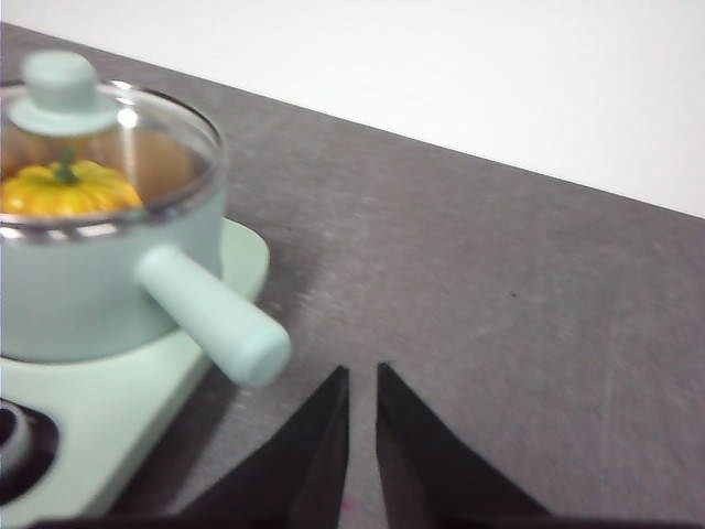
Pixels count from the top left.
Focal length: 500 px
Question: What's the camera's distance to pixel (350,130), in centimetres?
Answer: It's 69.5 cm away.

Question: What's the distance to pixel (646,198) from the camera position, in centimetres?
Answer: Roughly 67.6 cm.

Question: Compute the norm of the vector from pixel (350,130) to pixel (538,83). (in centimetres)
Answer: Estimated: 25.0 cm.

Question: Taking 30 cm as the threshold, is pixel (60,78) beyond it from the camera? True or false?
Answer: False

